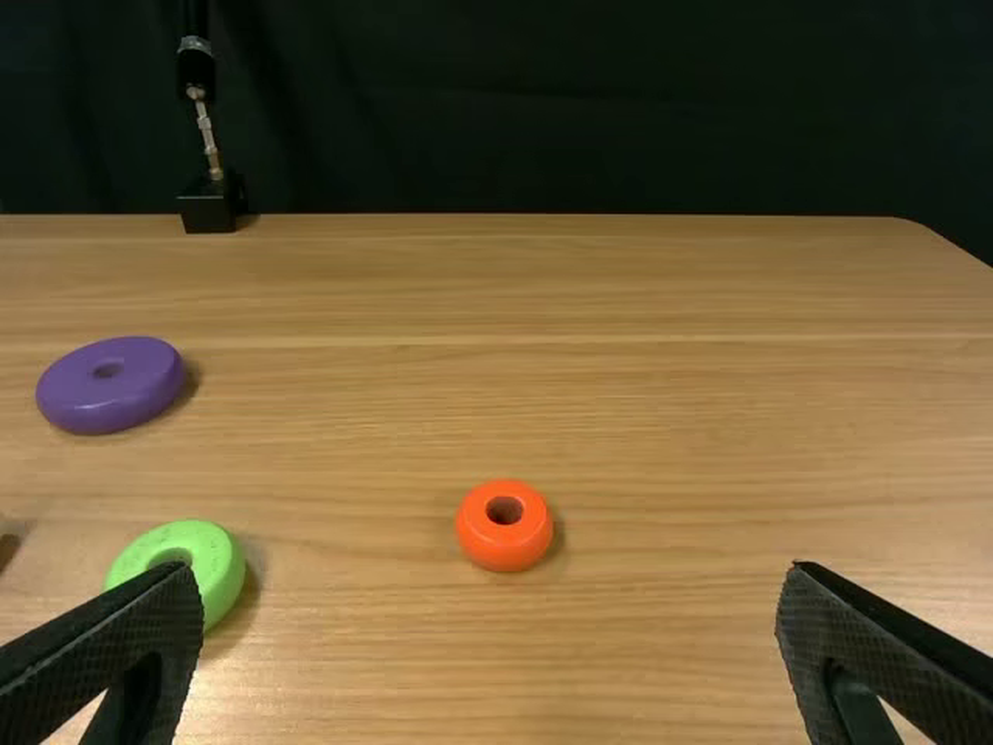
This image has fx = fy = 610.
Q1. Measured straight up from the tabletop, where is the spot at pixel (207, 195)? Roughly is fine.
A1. It's 0.03 m up.

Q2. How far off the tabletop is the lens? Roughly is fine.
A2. The camera is at 0.23 m.

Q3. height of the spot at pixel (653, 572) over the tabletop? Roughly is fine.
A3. It's 0.00 m up.

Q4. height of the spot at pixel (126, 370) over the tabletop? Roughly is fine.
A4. Its height is 0.02 m.

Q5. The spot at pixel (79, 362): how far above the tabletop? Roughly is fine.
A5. Its height is 0.02 m.

